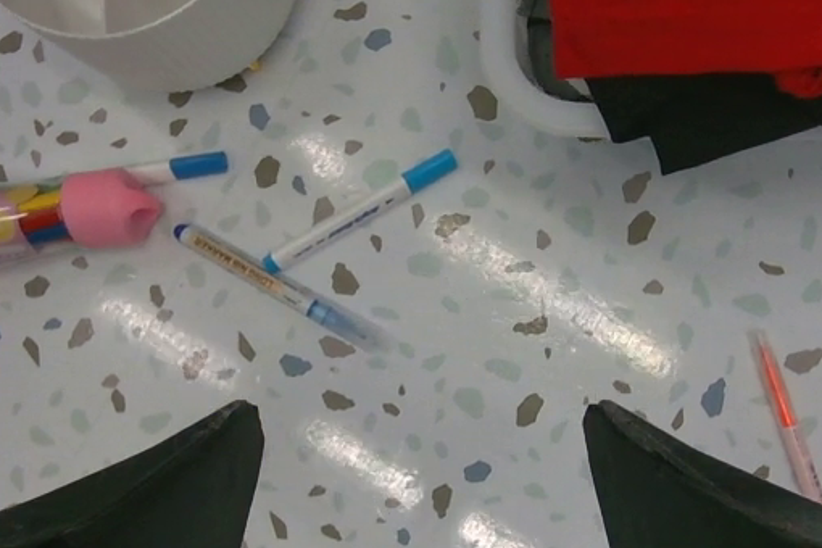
> Would the thin orange pen @ [785, 415] remain out ahead of the end effector after it moves 6.2 cm forward?
a) No
b) Yes
b
> what's the forward distance to the bowl @ [141, 4] from the fingertips along the gripper's pointing direction
a) 44.9 cm
b) 14.3 cm
c) 79.7 cm
d) 25.3 cm
d
> sideways offset the thin orange pen @ [785, 415] vs gripper
a) right by 19.7 cm
b) left by 19.7 cm
a
> can u tell if the bowl @ [141, 4] is left or right of gripper
a) right
b) left
b
